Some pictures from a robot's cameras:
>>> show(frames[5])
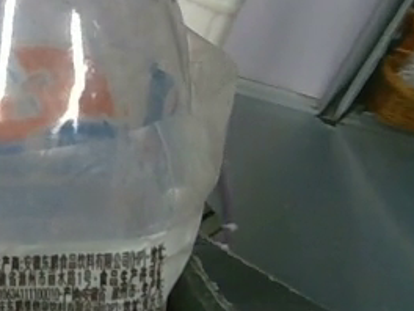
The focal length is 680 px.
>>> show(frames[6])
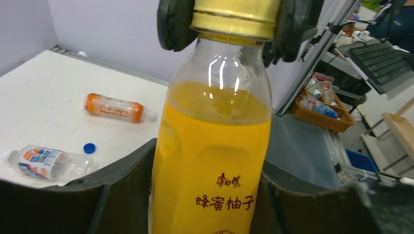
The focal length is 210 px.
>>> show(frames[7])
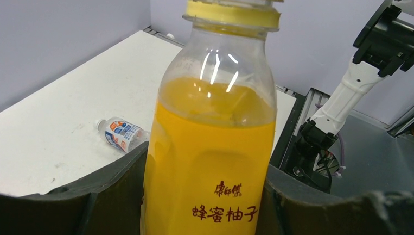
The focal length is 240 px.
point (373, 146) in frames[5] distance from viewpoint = 98.4 centimetres.
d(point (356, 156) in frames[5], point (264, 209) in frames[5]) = 18.9 centimetres.
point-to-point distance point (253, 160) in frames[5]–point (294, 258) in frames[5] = 14.3 centimetres.
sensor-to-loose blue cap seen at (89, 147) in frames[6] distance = 60.3 centimetres.
